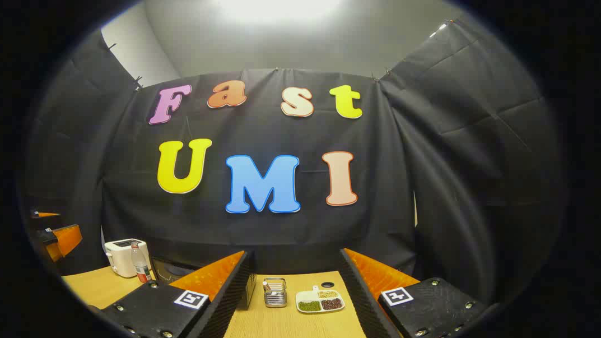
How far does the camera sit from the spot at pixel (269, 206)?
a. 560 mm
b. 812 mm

b. 812 mm

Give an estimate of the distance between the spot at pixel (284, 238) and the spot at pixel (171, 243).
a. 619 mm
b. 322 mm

a. 619 mm

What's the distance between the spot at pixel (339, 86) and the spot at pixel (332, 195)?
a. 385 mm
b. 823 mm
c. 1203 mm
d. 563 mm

b. 823 mm

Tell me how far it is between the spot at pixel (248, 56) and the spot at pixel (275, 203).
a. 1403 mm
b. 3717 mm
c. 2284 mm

c. 2284 mm

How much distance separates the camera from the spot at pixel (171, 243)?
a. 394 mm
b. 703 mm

b. 703 mm

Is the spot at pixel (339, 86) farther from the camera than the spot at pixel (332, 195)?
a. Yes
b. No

a. Yes

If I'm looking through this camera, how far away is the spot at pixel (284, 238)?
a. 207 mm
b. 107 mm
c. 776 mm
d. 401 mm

c. 776 mm

